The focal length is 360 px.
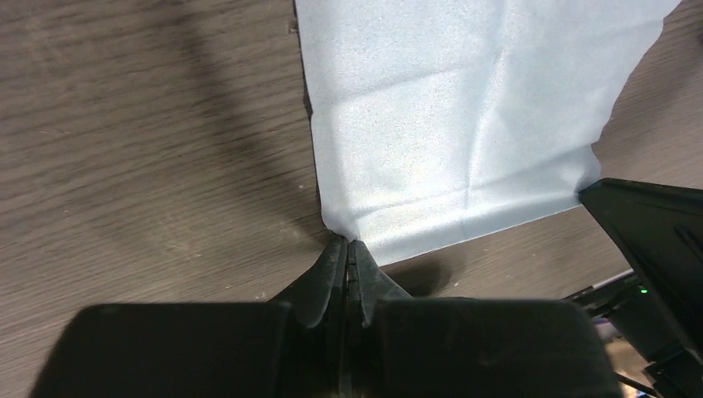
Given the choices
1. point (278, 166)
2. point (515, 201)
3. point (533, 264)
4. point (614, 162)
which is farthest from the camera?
point (533, 264)

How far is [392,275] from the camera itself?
0.618 feet

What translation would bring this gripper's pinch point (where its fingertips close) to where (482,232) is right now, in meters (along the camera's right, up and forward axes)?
(0.067, 0.002, 0.028)

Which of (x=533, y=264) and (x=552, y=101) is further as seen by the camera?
(x=533, y=264)

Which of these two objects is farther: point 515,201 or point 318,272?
point 515,201

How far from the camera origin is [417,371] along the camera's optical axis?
0.115 ft

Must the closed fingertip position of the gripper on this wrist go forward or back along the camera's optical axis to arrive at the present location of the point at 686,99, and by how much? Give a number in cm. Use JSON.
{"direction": "forward", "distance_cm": 2.7}

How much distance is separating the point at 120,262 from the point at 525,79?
0.493 ft

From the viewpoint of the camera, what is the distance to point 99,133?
0.281 feet

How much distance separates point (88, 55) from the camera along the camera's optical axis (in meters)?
0.074

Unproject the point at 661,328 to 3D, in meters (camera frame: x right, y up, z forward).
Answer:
(0.308, -0.126, 0.351)

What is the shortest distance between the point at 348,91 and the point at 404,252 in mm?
88

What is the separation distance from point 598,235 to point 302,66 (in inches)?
10.47

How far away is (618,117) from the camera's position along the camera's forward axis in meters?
0.165

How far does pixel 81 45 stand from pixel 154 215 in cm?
5.1

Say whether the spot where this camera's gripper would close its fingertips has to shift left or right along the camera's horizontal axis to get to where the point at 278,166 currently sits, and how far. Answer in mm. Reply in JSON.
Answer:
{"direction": "left", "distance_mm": 20}

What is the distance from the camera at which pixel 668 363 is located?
0.337m

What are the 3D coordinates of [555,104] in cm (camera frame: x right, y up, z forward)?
(8.1, 3.8, 14.1)

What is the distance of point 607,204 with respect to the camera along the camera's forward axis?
0.164 m

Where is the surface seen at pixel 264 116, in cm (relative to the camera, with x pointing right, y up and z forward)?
(-2.4, 2.3, 9.9)

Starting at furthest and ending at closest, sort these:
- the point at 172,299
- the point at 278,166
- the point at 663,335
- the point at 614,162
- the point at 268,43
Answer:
the point at 663,335 → the point at 614,162 → the point at 172,299 → the point at 278,166 → the point at 268,43

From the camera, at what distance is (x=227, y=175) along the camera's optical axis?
108 mm

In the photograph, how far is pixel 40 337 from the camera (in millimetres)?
125

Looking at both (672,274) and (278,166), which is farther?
(672,274)

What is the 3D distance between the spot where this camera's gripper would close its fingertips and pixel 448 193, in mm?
49

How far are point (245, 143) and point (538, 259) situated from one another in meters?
0.227
